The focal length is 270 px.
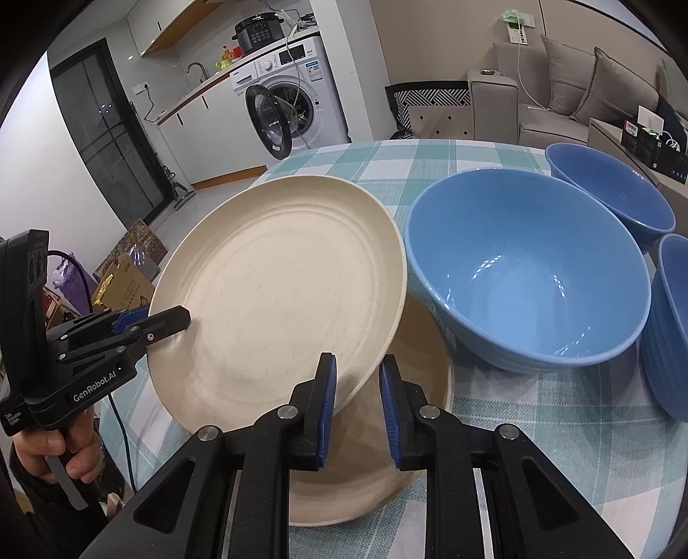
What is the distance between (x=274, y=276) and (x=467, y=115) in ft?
5.839

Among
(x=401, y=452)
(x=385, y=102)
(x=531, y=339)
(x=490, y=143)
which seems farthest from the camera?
(x=385, y=102)

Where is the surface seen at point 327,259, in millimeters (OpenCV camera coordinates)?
(-20, -26, 177)

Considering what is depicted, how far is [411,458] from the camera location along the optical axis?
0.064m

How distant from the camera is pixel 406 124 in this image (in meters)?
1.495

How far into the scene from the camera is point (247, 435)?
0.071 meters

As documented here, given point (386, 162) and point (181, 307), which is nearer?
point (181, 307)

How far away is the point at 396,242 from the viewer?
0.146 metres

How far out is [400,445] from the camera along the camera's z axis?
0.067 meters

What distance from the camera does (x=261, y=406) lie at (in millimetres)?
139

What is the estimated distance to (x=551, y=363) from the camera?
82 mm

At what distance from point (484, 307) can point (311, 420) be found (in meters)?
0.159

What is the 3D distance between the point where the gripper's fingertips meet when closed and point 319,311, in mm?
49

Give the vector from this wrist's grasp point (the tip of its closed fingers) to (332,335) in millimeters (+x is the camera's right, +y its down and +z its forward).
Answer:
(-15, -15, 21)

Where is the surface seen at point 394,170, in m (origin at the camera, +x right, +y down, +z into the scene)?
(0.060, -0.203, 0.383)

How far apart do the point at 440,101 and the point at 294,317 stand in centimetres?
178.6

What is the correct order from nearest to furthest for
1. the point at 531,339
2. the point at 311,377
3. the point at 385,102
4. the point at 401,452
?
the point at 401,452 < the point at 311,377 < the point at 531,339 < the point at 385,102

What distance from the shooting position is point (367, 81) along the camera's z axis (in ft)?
3.402

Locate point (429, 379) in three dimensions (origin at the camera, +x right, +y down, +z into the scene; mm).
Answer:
(45, 51, 154)

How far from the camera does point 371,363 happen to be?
120 mm

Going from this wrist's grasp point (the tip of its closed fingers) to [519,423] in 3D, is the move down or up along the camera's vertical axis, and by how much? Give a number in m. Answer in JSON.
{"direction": "down", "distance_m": 0.048}

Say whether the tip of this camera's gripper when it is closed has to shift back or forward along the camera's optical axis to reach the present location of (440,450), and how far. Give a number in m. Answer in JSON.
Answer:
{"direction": "back", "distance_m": 0.070}

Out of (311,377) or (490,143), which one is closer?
(311,377)

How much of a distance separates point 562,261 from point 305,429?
0.218m

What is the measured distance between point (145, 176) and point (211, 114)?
36.44 inches

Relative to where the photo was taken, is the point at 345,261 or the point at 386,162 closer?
the point at 345,261

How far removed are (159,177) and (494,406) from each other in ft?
9.060
